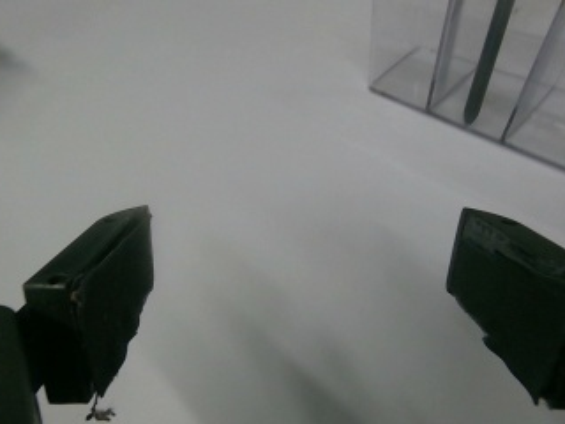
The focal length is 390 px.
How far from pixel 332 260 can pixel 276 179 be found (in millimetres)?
57

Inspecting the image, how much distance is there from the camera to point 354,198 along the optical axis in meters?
0.190

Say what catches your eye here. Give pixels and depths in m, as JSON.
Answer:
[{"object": "holder", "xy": [505, 80], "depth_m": 0.176}, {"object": "pen", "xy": [488, 60], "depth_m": 0.176}]

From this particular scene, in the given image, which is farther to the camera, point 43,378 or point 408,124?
point 408,124

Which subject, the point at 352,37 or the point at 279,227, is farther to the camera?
the point at 352,37

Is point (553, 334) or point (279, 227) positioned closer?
point (553, 334)

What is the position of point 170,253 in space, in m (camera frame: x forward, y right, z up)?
(0.183, -0.054, -0.020)

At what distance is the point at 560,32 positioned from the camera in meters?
0.150

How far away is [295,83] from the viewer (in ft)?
0.835

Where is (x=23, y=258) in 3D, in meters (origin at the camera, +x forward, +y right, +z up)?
(0.191, -0.134, -0.024)

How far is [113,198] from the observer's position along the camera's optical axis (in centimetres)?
21.0

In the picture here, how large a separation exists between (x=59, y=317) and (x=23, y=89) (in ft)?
1.028

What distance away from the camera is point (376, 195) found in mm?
190

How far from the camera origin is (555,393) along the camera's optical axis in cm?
6.9

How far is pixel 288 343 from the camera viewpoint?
0.493ft

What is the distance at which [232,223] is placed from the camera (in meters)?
0.190

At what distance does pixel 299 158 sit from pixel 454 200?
0.263ft

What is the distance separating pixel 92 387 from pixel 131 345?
102mm
